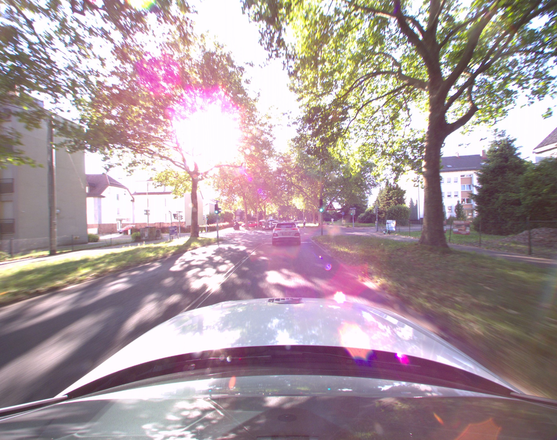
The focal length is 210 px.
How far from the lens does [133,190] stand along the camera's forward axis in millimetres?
40313

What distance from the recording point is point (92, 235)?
2090 centimetres

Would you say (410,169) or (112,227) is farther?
(112,227)

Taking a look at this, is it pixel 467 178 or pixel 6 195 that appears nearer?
pixel 6 195

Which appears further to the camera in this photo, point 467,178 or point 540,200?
point 467,178

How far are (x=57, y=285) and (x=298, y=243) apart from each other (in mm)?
10087

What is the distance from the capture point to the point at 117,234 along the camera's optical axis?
3792 centimetres

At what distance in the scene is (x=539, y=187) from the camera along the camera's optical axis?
552 inches

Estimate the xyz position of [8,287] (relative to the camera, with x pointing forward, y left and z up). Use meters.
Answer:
(4.67, 6.14, -1.53)

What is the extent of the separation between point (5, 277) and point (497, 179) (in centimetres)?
2935

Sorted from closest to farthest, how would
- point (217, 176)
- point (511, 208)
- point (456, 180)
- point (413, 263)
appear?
1. point (413, 263)
2. point (511, 208)
3. point (217, 176)
4. point (456, 180)

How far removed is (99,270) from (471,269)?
1050cm

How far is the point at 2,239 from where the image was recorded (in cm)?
1420

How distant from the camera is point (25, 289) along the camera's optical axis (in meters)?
4.59

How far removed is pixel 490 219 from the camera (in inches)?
717

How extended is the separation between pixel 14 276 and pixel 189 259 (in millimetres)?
4649

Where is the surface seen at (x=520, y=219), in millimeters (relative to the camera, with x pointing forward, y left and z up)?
(15444, -17645, -43)

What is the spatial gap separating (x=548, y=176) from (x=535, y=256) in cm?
1032

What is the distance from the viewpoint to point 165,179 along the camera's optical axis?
22.2 metres

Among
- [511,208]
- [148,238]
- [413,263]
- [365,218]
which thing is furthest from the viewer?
[365,218]

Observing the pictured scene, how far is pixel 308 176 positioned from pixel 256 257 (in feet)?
84.2

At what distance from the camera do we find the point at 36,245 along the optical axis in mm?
15120

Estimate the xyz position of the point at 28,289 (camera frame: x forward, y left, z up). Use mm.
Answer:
(4591, 5597, -1537)
